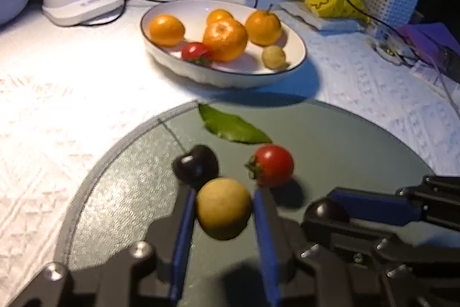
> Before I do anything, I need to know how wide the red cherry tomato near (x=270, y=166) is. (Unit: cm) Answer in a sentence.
I'd say 2.7 cm.
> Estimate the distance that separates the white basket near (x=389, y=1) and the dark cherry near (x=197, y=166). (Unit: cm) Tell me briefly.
Around 50.8 cm.
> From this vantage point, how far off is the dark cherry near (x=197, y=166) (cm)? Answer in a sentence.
It's about 16.0 cm away.
